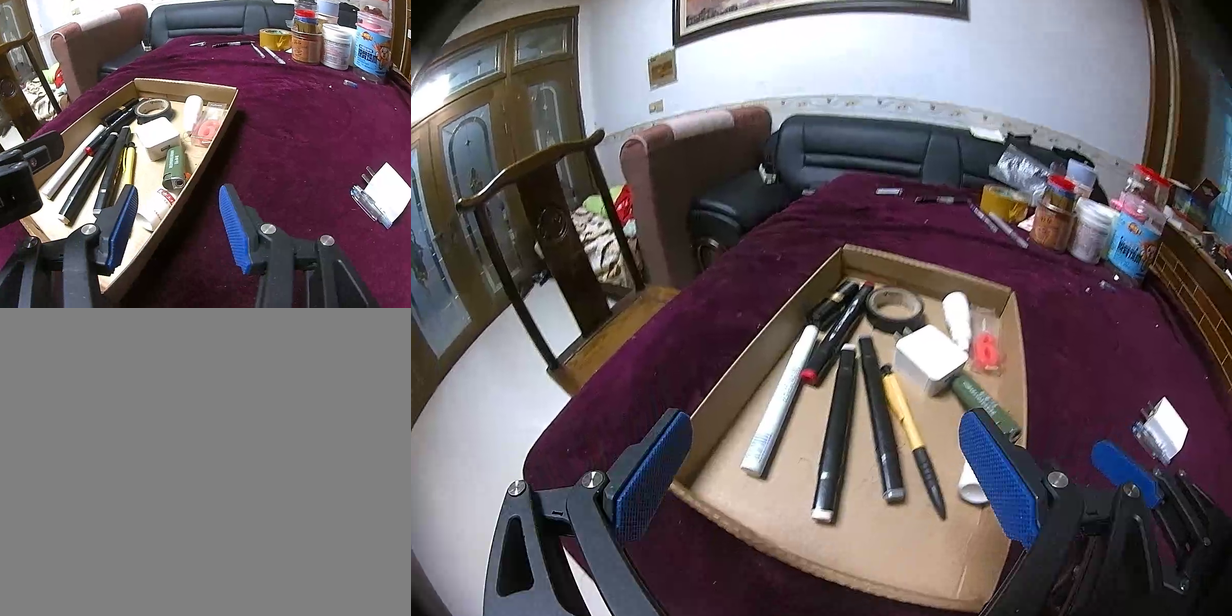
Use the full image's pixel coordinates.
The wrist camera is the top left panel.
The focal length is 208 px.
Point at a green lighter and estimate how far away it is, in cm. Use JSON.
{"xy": [173, 167], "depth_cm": 19.3}
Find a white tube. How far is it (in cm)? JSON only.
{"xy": [158, 205], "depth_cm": 16.7}
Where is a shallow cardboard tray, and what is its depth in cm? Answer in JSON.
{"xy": [224, 120], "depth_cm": 23.4}
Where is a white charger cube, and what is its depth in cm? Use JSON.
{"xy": [158, 137], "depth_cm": 24.4}
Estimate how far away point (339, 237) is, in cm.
13.0
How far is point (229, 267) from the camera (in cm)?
14.0
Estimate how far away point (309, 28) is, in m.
0.363
